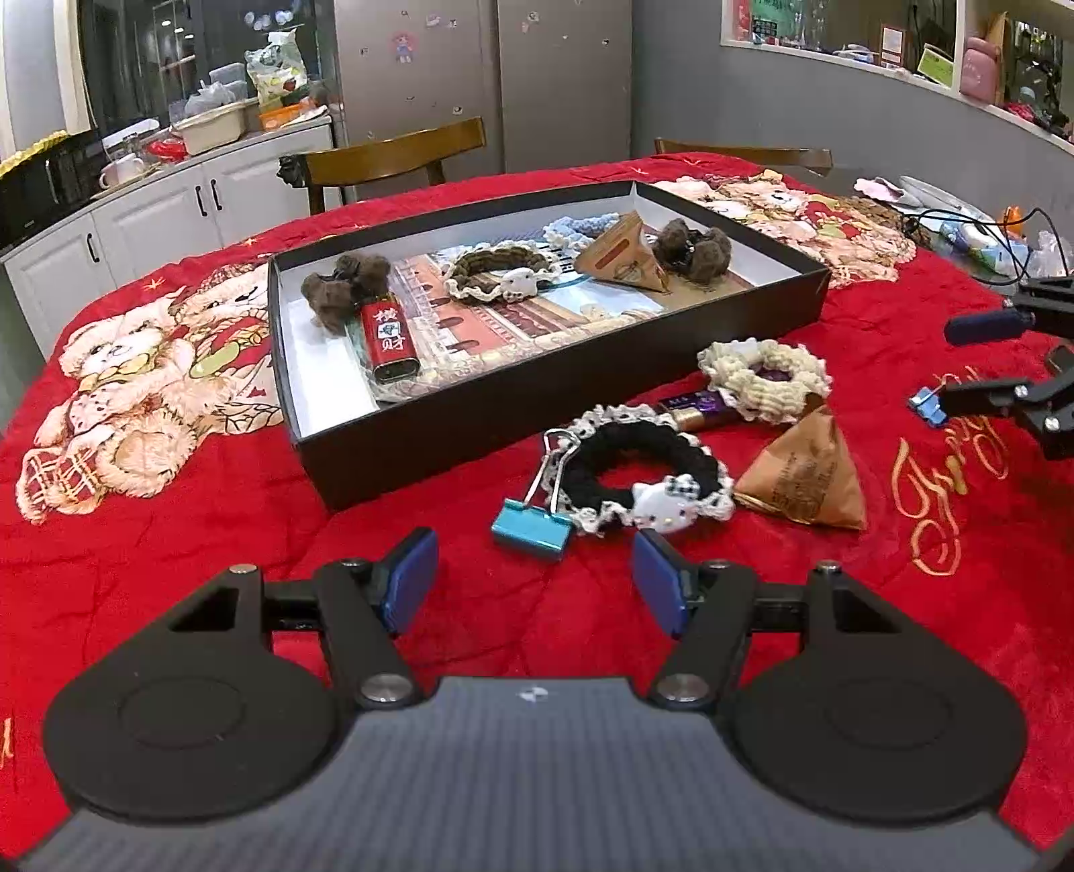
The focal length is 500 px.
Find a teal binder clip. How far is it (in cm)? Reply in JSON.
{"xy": [532, 530], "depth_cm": 17.6}
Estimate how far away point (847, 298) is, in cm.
32.5
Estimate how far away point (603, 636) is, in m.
0.153
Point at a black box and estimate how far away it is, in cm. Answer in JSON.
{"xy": [672, 349], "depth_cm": 23.7}
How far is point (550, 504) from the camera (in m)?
0.185
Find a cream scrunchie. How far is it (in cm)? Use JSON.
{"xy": [766, 379], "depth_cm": 23.8}
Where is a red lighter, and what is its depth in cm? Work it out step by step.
Position in the image: (391, 339)
Edges: (364, 348), (409, 333)
Size in the image = √((409 - 364)² + (348 - 333)²) = 47 px
True size ≈ 2.5 cm
Distance from the camera = focal length × true size / size in the image = 500 × 2.5 / 47 = 26.6 cm
